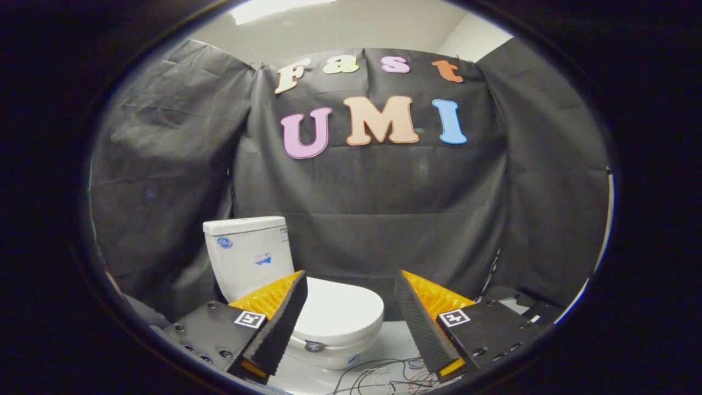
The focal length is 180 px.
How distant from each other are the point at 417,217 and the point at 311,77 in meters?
1.105

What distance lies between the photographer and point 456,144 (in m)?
0.741

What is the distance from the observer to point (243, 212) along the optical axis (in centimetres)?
90.4

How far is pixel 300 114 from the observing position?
2.745ft

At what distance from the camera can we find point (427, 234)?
0.814 metres

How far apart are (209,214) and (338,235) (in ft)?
2.305

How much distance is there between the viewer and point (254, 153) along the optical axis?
892 mm

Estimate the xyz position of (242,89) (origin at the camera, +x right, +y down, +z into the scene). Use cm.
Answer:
(-75.7, -88.4, 76.7)

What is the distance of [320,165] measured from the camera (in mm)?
852

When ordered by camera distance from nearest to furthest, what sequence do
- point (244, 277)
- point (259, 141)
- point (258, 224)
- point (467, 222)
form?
1. point (244, 277)
2. point (258, 224)
3. point (467, 222)
4. point (259, 141)

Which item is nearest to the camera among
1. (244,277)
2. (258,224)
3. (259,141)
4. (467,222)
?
(244,277)

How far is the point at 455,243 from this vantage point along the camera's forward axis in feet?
2.585

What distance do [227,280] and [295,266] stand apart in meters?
0.485

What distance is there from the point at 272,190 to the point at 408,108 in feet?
2.818

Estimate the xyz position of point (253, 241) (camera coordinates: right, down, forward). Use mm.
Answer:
(-370, 153, 564)

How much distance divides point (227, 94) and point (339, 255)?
4.244 ft

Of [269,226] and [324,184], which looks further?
[324,184]

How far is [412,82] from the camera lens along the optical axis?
0.732 metres

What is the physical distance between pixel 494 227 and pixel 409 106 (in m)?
0.848

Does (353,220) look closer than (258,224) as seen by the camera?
No

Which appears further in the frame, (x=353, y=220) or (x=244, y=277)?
(x=353, y=220)

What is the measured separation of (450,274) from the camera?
781 mm

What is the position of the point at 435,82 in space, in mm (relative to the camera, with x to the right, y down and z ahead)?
(457, -805, 713)
